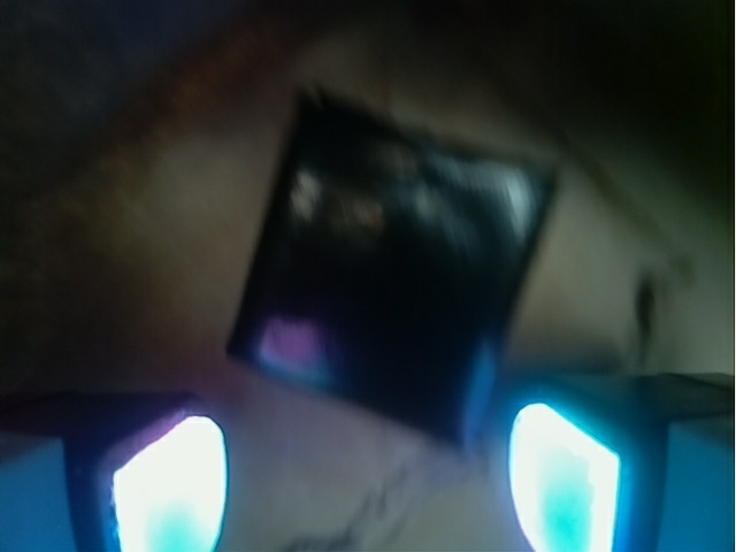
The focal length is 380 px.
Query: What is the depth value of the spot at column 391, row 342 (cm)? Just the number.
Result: 8.4
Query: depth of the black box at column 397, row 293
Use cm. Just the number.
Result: 8.3
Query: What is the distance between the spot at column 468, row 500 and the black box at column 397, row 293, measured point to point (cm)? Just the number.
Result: 5.1
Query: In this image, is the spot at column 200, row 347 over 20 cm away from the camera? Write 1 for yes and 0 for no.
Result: 0
